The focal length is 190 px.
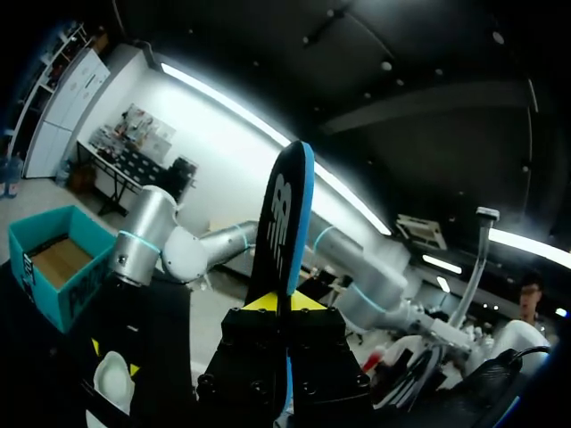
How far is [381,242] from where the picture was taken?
15.419 ft

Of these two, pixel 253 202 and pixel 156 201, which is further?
pixel 253 202

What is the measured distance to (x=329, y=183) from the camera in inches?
141.54

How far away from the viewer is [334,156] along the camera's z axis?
3.347 meters

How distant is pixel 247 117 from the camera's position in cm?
262.3

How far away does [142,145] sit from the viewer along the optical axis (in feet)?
6.751

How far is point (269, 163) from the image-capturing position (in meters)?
3.190

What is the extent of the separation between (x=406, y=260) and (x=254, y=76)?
598.6cm

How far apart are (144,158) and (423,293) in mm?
8847

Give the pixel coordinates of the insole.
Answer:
(288, 215)

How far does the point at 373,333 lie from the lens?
12.661 ft

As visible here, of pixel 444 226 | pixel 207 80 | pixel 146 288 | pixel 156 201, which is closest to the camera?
pixel 156 201

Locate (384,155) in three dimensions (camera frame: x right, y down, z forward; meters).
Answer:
(1.744, -1.120, 2.886)

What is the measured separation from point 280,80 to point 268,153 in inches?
52.60

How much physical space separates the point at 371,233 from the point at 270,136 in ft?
11.008

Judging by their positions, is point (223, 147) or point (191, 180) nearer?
point (191, 180)

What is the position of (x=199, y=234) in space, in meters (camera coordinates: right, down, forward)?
(-1.425, 0.253, 2.883)

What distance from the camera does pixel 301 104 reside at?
2.903 meters
